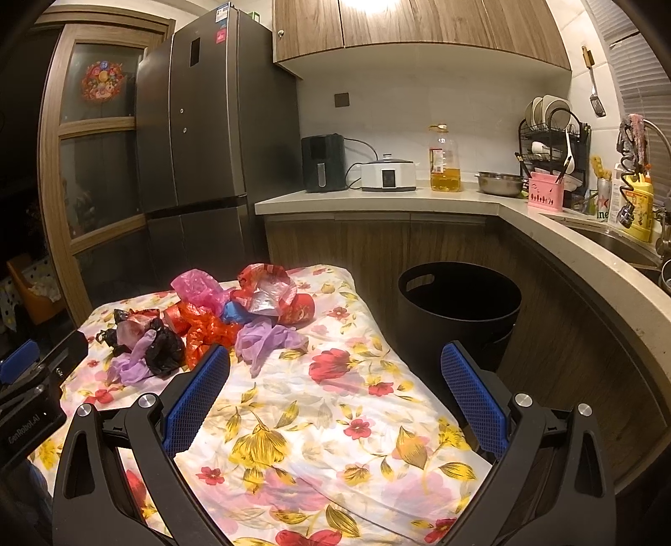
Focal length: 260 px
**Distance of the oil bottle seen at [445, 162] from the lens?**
42.0 in

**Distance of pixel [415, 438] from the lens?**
9.2 in

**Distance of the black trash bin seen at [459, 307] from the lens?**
20.0 in

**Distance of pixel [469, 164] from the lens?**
47.9 in

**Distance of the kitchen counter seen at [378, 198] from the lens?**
35.4 in

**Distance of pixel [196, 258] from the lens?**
43.8 in

